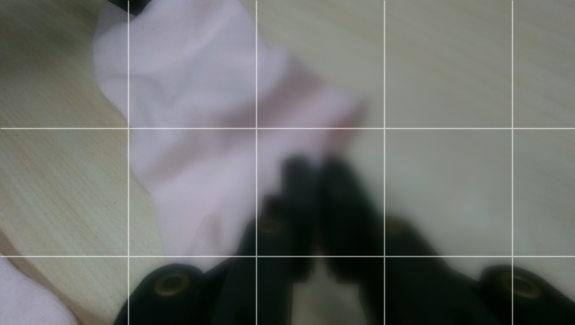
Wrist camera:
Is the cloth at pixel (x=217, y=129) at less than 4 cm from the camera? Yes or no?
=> no
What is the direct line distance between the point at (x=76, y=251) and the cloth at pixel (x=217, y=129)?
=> roughly 8.2 cm
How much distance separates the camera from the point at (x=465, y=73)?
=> roughly 12.5 cm
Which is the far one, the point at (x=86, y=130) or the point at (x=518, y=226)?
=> the point at (x=86, y=130)
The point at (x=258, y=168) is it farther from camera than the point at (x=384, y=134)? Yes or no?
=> no
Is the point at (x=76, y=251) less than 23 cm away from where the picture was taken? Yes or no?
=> yes
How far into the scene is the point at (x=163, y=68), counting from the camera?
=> roughly 13.2 cm
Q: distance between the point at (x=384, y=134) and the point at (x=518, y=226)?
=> roughly 5.6 cm
